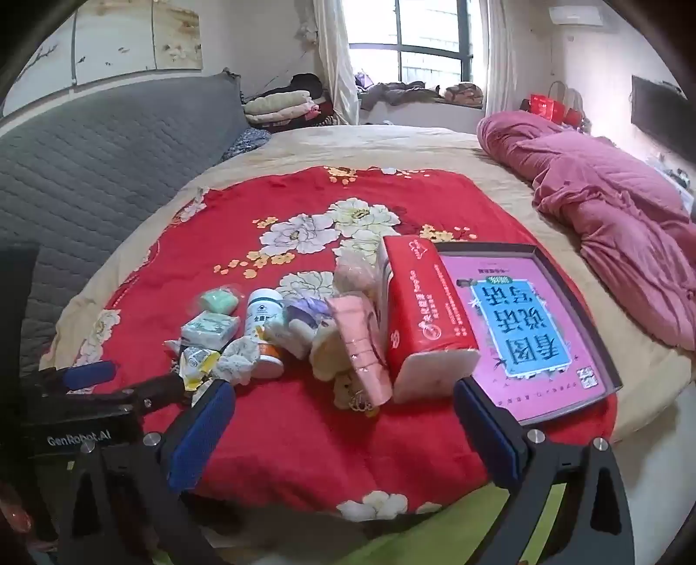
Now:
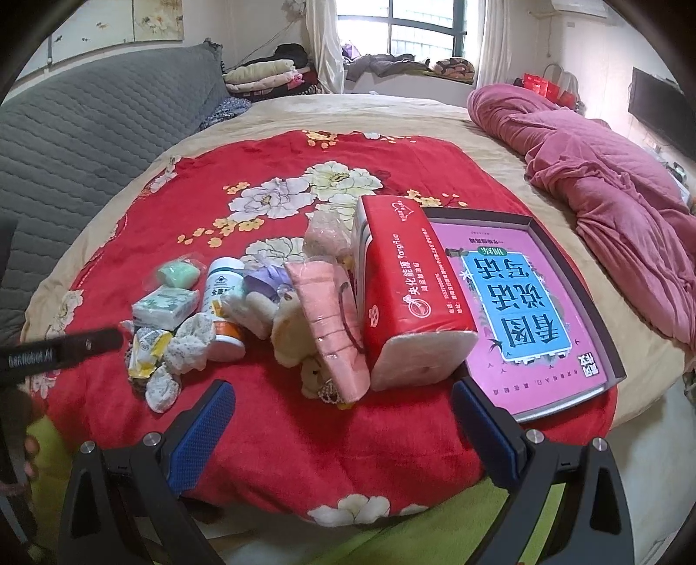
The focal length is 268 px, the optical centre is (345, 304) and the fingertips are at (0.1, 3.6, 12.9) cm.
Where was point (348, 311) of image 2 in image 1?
[375, 335]
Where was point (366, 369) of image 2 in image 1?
[389, 382]
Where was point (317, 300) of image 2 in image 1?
[351, 327]
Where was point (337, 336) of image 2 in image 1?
[367, 355]
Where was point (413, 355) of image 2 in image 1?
[426, 370]
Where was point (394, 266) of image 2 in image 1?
[411, 298]
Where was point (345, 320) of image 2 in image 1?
[372, 343]
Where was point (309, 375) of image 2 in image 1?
[341, 388]
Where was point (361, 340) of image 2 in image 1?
[385, 358]
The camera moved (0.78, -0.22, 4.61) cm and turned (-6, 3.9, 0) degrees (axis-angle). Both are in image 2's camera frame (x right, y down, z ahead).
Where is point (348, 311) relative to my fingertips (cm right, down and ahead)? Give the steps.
Match in image 1: (375, 335)
Lens distortion: small
Without the rotation = (375, 335) rotated by (6, -3.9, 0) degrees = (356, 307)
Disparity in x = 356 - 348 = 8 px, too small to triangulate
Depth: about 18.9 cm
Right of the camera = (x - centre x) * depth / focal length = (348 - 345) * 18.9 / 268 = 0.2 cm
Down from the camera = (y - centre y) * depth / focal length = (311 - 304) * 18.9 / 268 = 0.5 cm
From the fingertips = (right, down, depth) - fingertips = (0.2, 0.5, 18.9) - (0.1, 3.6, 12.9) = (0.1, -3.1, 6.0) cm
Between the fingers? no
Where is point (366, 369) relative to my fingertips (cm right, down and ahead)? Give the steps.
Match in image 1: (389, 382)
Lens distortion: too large to triangulate
Depth: about 17.2 cm
Right of the camera = (x - centre x) * depth / focal length = (366 - 345) * 17.2 / 268 = 1.3 cm
Down from the camera = (y - centre y) * depth / focal length = (369 - 304) * 17.2 / 268 = 4.2 cm
From the fingertips = (right, down, depth) - fingertips = (1.3, 4.2, 17.2) - (0.1, 3.6, 12.9) = (1.2, 0.6, 4.3) cm
Between the fingers? no
